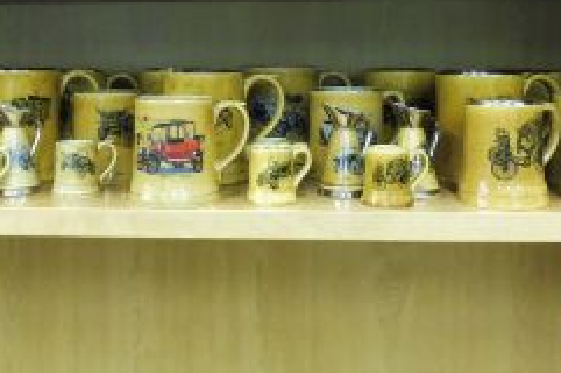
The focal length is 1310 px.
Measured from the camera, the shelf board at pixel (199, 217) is 3.6 ft away.
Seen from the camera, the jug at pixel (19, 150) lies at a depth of 3.8 ft.
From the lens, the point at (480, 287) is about 4.5 ft away.
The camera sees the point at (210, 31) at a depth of 4.5 ft.
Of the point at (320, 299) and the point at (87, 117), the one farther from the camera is the point at (320, 299).
